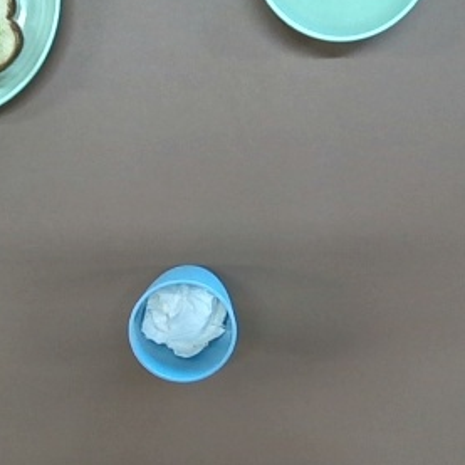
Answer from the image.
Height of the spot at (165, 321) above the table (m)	0.060
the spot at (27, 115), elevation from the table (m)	0.000
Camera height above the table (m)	0.555
